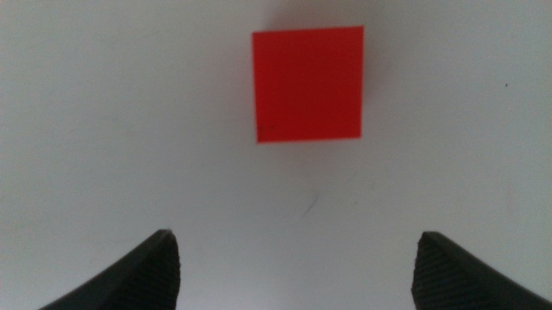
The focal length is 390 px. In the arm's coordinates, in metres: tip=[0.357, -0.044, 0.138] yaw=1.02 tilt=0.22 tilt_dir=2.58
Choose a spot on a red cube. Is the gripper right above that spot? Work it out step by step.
Red cube: at (308, 83)
Spot straight below the gripper: (285, 185)
Offset right in the picture ≈ 0.008 m
Offset up in the picture ≈ 0.058 m
Picture right, in the arm's axes = (cos(yaw), sin(yaw)) = (cos(1.02), sin(1.02)) = (0.523, 0.852)
Picture up, in the arm's axes = (-sin(yaw), cos(yaw)) = (-0.852, 0.523)
Move = offset right · picture right + offset up · picture up = 0.008 · (0.523, 0.852) + 0.058 · (-0.852, 0.523) = (-0.045, 0.037) m
New position = tip + move = (0.357, -0.044) + (-0.045, 0.037) = (0.312, -0.007) m
Distance to move = √((-0.045)² + 0.037²) = 0.058 m
Lined up (within 0.02 m)? 0.058 ≥ 0.02, so no
